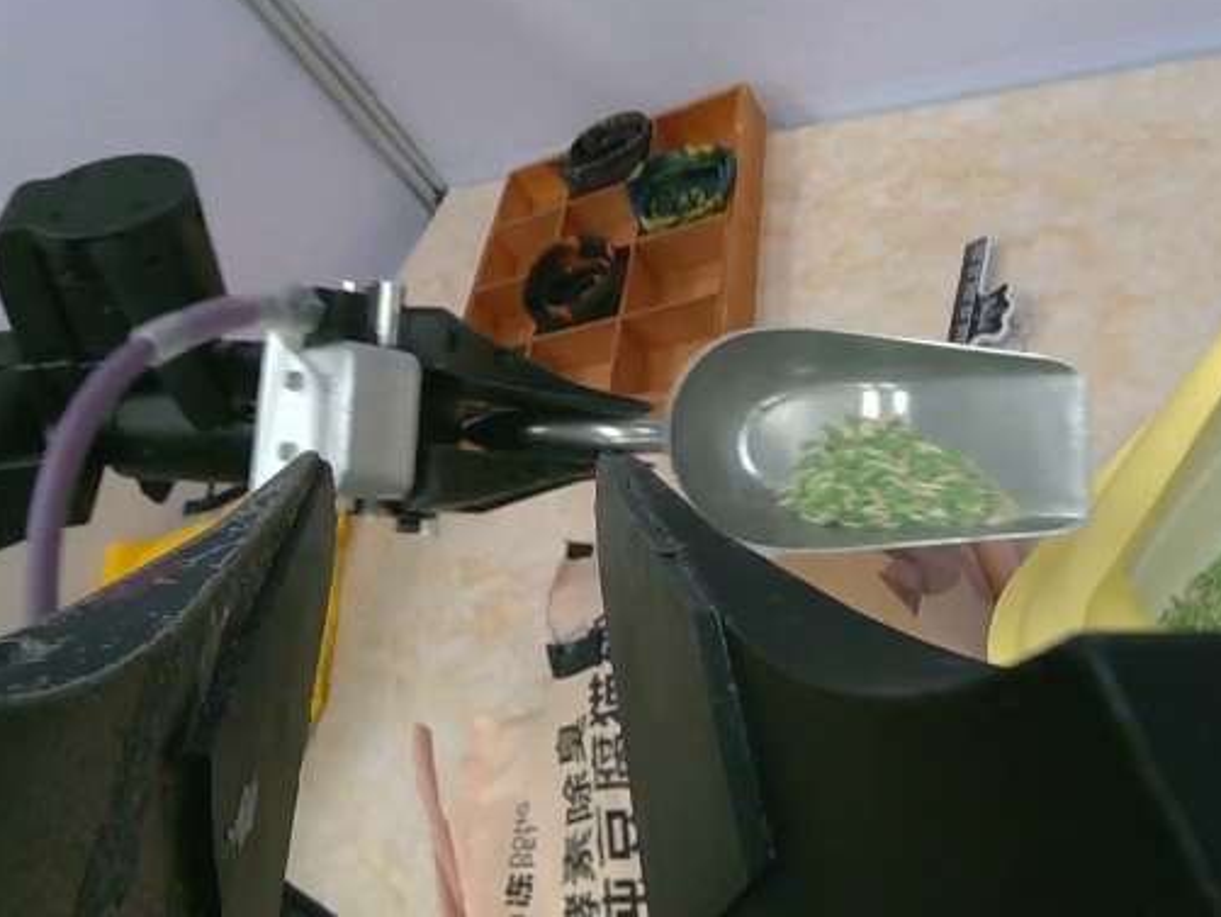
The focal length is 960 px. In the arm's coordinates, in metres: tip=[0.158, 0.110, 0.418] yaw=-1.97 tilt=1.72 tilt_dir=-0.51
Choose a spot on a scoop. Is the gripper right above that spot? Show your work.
Scoop: at (762, 392)
Where the gripper would land: below the image
Offset right in the image ≈ 0.015 m
Offset up in the image ≈ 0.172 m
Image right, in the arm's axes = (cos(yaw), sin(yaw)) = (cos(-1.97), sin(-1.97)) = (-0.389, -0.921)
Image up, in the arm's axes = (-sin(yaw), cos(yaw)) = (0.921, -0.389)
Move = offset right · image right + offset up · image up = 0.015 · (-0.389, -0.921) + 0.172 · (0.921, -0.389) = (0.153, -0.081) m
New position = tip + move = (0.158, 0.110) + (0.153, -0.081) = (0.311, 0.029) m
Distance to move = √(0.153² + (-0.081)²) = 0.173 m
Lined up (within 0.02 m)? 0.173 ≥ 0.02, so no
